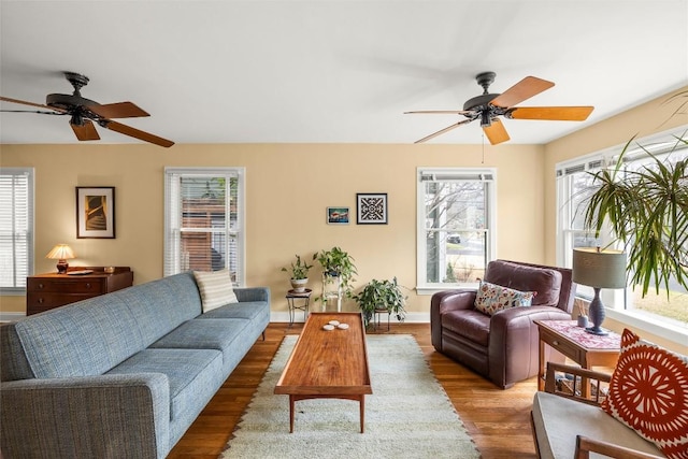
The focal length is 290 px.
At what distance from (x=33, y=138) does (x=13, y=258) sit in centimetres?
175

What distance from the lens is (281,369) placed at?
2785 millimetres

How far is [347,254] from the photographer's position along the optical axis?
4.12 metres

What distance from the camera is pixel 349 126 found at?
346 cm

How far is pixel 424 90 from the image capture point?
2.54 meters

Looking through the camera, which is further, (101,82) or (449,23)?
(101,82)

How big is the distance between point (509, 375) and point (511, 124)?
8.89ft

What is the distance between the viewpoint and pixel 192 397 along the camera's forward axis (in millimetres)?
1719

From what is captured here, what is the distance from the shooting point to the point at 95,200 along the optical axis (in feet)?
13.6

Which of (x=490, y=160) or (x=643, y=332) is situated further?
(x=490, y=160)

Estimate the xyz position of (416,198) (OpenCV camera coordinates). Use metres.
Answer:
(1.05, -0.45, 4.17)

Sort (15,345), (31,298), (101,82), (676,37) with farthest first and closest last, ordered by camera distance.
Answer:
(31,298), (101,82), (676,37), (15,345)

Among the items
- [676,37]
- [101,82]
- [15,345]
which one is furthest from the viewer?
[101,82]

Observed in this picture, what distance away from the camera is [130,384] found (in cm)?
136

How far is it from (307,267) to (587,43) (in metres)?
3.52

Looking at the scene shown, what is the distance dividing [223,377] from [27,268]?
4.16 metres

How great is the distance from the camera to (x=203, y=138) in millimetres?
3938

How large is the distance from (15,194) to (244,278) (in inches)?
137

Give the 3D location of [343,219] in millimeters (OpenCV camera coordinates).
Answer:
(-8, -140, 4168)

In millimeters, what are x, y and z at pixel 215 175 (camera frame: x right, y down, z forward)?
(-1857, -777, 4168)

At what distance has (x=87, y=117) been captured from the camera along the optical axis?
2.29 metres

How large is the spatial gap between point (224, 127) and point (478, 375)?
3843 mm

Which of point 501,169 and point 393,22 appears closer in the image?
point 393,22
